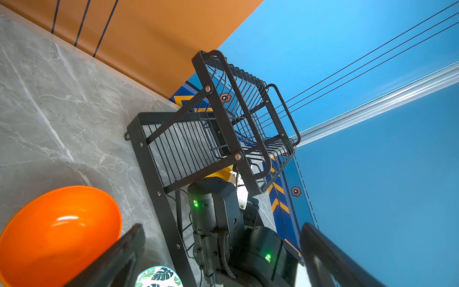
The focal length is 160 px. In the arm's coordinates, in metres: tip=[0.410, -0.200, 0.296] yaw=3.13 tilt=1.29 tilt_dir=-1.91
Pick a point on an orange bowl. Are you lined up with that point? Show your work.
Orange bowl: at (62, 230)
Spot straight below the gripper: (88, 258)
Error right in the picture ≈ -0.040 m
Error up in the picture ≈ 0.030 m
Picture right, in the arm's axes = (cos(yaw), sin(yaw)) = (cos(3.13), sin(3.13)) = (-1.000, 0.012)
Picture up, in the arm's axes = (-sin(yaw), cos(yaw)) = (-0.012, -1.000)
Move = error right * picture right + error up * picture up = -0.040 * (-1.000, 0.012) + 0.030 * (-0.012, -1.000) = (0.040, -0.030) m
Goal = tip + move = (0.410, -0.200) + (0.040, -0.030) = (0.450, -0.230) m
Length of the move = sqrt(0.040^2 + (-0.030)^2) = 0.050 m
Lined up (within 0.02 m)? 0.050 >= 0.02, so no
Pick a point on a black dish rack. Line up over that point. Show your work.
Black dish rack: at (185, 145)
Spot straight below the gripper: (88, 258)
Error right in the picture ≈ 0.130 m
Error up in the picture ≈ 0.270 m
Picture right, in the arm's axes = (cos(yaw), sin(yaw)) = (cos(3.13), sin(3.13)) = (-1.000, 0.012)
Picture up, in the arm's axes = (-sin(yaw), cos(yaw)) = (-0.012, -1.000)
Move = error right * picture right + error up * picture up = 0.130 * (-1.000, 0.012) + 0.270 * (-0.012, -1.000) = (-0.133, -0.268) m
Goal = tip + move = (0.410, -0.200) + (-0.133, -0.268) = (0.277, -0.468) m
Length of the move = sqrt((-0.133)^2 + (-0.268)^2) = 0.299 m
Lined up before the move (within 0.02 m)? 0.299 >= 0.02, so no
